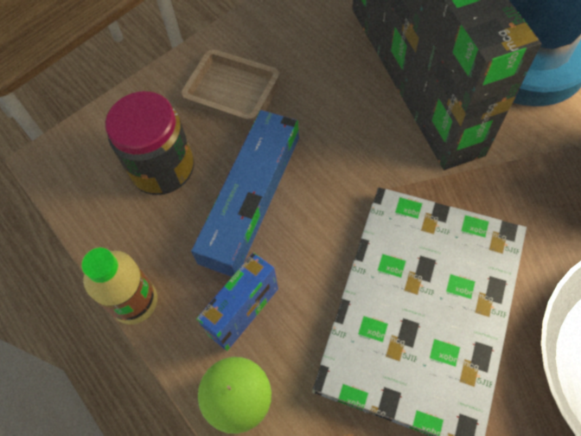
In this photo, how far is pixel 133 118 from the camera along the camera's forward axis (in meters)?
0.592

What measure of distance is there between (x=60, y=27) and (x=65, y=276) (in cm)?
58.5

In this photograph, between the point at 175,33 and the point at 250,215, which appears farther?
the point at 175,33

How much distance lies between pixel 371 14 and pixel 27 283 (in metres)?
1.054

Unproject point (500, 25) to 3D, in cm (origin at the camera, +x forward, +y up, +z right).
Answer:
(51.7, 17.0, 18.5)

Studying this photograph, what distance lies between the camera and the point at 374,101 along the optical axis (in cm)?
71.2

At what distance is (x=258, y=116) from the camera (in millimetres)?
664

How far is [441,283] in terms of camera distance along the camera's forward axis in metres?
0.583

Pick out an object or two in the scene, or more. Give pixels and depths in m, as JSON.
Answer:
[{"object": "bottle", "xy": [118, 285], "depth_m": 0.526}, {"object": "jar", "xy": [150, 142], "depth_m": 0.578}, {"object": "box", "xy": [239, 301], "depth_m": 0.538}]

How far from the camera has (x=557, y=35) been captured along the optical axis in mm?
597

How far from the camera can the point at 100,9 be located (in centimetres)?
109.8

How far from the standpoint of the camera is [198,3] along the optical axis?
1722 millimetres

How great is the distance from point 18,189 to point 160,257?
101.5cm

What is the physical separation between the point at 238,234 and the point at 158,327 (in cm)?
13.0

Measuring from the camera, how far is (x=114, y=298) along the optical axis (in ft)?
1.738

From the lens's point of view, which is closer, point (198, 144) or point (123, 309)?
point (123, 309)

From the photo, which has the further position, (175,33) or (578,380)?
(175,33)

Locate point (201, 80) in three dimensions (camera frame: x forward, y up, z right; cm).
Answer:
(73.5, 17.9, -11.6)
